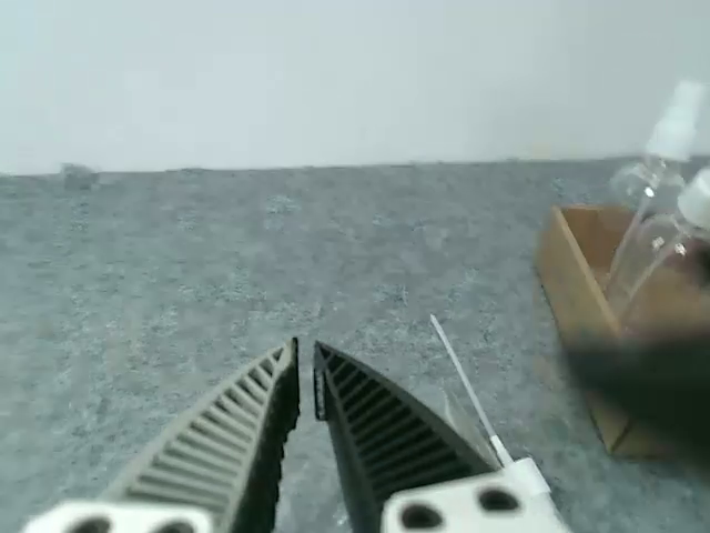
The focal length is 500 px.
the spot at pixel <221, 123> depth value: 21.3in
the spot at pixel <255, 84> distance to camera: 20.3in
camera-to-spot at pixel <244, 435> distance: 3.6in
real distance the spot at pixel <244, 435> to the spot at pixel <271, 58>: 18.9in
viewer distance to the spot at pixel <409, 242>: 18.7in
